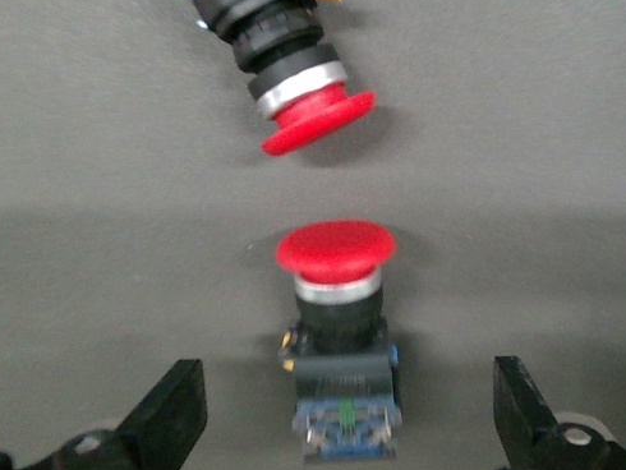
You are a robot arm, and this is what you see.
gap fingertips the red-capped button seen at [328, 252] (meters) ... 0.05
